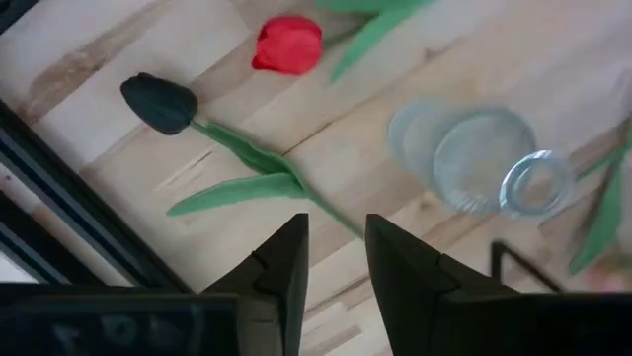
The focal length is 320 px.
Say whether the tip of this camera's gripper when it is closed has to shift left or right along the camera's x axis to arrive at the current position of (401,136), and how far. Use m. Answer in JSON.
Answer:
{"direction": "right", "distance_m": 0.059}

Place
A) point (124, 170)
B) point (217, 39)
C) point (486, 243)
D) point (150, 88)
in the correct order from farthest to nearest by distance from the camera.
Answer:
point (486, 243)
point (124, 170)
point (217, 39)
point (150, 88)

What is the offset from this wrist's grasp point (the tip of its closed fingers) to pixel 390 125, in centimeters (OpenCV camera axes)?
(4.9, -5.8, 14.3)

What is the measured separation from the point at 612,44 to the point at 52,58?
41.4cm

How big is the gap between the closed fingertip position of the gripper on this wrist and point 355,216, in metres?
0.169

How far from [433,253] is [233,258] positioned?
0.238 m

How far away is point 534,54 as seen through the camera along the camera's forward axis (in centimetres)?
23.9

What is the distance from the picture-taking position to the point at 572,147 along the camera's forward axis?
26.2 cm

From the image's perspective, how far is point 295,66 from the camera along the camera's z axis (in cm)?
22.4

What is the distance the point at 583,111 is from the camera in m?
0.253

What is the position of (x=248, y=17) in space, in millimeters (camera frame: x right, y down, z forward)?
(-47, -113, 228)

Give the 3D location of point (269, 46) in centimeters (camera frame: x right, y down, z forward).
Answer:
(-3.0, -8.5, 21.2)

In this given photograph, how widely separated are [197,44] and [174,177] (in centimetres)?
10.5

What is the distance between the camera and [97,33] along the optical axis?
0.748ft

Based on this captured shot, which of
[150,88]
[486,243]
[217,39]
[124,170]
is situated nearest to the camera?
[150,88]

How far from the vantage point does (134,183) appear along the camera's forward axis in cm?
26.1

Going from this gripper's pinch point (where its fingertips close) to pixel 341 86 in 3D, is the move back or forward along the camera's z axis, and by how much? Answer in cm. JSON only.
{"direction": "forward", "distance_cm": 13.5}

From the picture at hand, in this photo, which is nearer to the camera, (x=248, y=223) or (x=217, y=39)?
(x=217, y=39)

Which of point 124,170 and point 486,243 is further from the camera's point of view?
point 486,243

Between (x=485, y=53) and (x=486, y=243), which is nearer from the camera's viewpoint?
(x=485, y=53)

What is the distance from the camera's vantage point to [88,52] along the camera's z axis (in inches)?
9.13

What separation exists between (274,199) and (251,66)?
0.345 ft

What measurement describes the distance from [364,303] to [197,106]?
22.7cm

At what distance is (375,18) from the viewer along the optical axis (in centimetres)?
22.6

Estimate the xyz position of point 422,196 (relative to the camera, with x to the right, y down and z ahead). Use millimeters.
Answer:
(91, 17, 271)

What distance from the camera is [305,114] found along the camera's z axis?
9.82 inches

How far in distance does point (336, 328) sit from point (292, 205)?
0.136 meters
